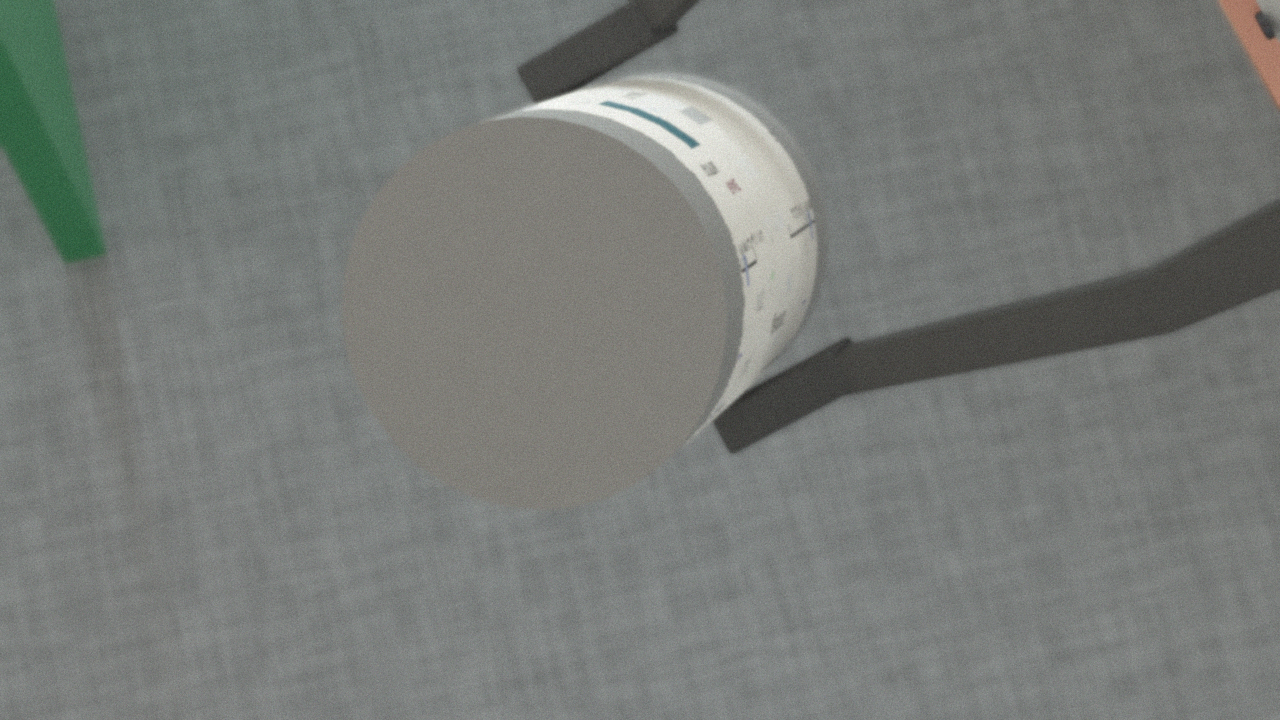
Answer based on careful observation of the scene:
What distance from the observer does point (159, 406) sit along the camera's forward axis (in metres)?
1.432

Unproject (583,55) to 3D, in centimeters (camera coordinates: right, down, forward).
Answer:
(-1.0, -5.2, 54.4)

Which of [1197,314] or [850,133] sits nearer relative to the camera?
[1197,314]

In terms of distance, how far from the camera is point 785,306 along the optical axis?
0.539 m

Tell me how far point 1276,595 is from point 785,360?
24.3cm

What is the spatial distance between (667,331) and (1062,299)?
3.38 inches

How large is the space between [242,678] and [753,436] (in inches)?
34.59

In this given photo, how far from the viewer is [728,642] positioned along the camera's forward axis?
4.594 ft

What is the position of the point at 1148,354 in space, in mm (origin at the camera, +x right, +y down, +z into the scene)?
(232, -3, 1440)

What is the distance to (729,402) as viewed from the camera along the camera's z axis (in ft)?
1.729

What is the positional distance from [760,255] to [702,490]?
910 millimetres

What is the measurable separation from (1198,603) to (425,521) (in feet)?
1.137

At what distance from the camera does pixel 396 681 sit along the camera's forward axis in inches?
54.92

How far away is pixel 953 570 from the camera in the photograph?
1.410 metres

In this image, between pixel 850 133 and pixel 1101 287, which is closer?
pixel 1101 287

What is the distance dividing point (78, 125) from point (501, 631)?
0.310 meters

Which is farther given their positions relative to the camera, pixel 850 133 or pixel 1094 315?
pixel 850 133

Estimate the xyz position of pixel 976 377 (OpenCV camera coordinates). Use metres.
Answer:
(0.153, 0.008, 1.437)

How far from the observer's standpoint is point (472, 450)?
496mm

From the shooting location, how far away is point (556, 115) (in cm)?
49.0

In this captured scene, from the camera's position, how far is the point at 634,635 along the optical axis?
140.1cm
